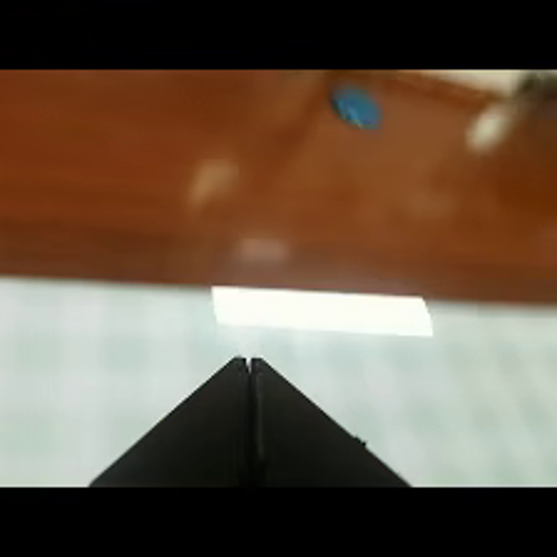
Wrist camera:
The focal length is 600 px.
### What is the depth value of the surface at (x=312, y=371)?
Around 23.8 in.

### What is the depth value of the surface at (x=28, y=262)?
Around 22.0 in.

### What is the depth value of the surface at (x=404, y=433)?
Around 23.7 in.

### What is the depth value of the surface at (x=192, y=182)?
Around 27.8 in.

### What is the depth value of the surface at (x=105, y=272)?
Around 23.1 in.

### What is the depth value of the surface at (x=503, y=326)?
Around 29.8 in.

